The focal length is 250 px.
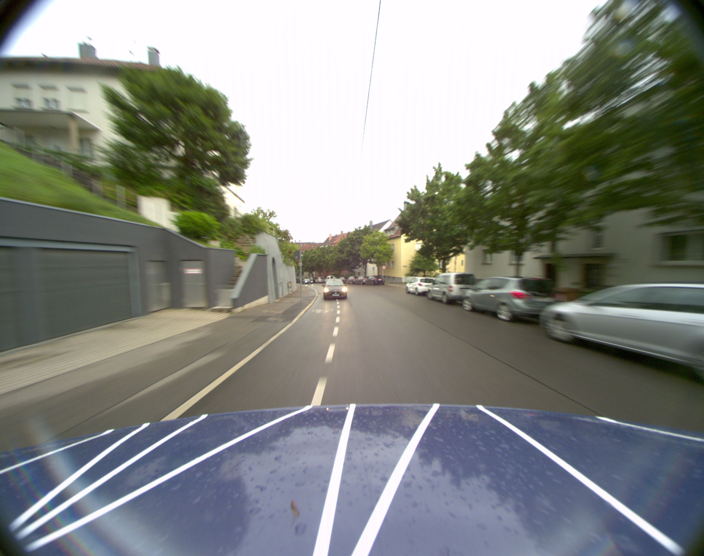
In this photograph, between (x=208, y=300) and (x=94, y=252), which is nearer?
(x=94, y=252)

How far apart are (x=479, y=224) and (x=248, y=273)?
12793 mm

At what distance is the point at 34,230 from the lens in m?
5.67

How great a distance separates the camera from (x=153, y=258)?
9173 millimetres

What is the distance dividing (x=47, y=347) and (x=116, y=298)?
7.18 ft

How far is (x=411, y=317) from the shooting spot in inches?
382

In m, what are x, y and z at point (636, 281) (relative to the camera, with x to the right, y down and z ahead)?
(11.52, 0.01, 10.07)

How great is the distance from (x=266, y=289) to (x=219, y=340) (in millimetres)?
7323

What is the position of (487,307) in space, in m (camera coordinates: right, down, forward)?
(5.25, 1.07, 9.67)

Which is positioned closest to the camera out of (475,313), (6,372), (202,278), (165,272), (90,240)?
(6,372)

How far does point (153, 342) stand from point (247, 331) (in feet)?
7.48

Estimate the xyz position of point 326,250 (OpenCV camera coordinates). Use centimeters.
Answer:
(-762, -848, 6925)

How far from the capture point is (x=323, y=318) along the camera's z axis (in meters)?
10.3

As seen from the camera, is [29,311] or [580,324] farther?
[29,311]

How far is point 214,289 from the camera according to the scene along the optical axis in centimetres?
1024

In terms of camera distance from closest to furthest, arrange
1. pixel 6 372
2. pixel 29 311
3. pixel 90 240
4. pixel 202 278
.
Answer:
pixel 6 372, pixel 29 311, pixel 90 240, pixel 202 278

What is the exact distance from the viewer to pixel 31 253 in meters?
5.68

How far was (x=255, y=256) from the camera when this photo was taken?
12.1 metres

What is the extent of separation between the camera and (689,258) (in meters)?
8.93

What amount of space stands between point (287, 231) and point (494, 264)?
22.5 metres

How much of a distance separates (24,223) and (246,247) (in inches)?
328

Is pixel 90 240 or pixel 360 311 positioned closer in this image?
pixel 90 240

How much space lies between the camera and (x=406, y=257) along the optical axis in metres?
38.7
